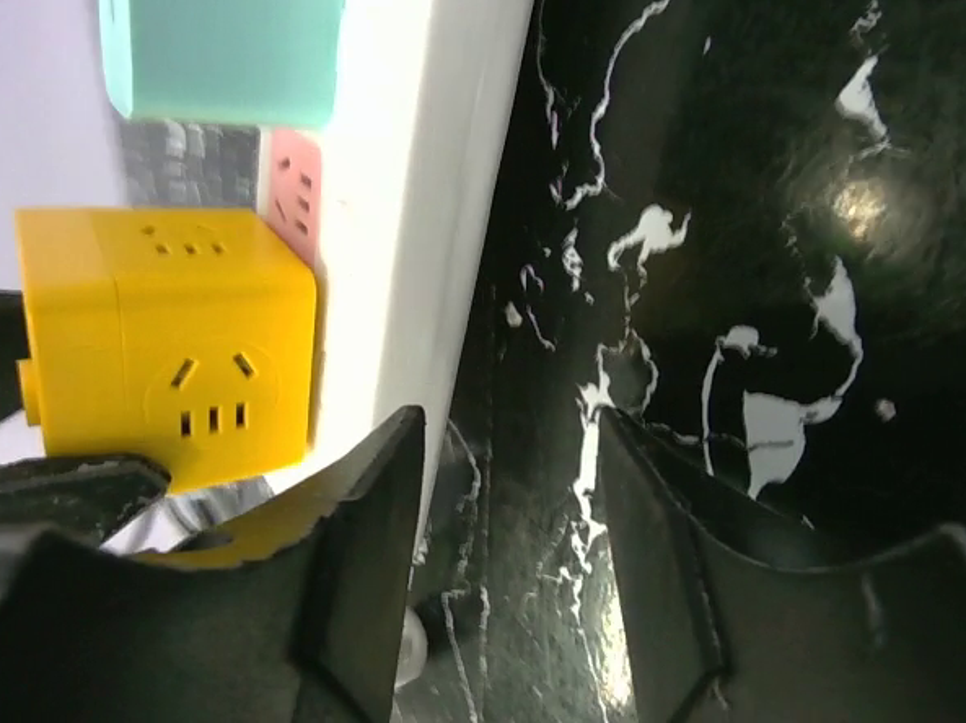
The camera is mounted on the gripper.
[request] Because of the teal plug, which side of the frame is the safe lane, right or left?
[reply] right
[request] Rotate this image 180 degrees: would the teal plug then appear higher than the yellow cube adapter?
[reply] no
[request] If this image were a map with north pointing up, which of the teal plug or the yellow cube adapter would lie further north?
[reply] the teal plug
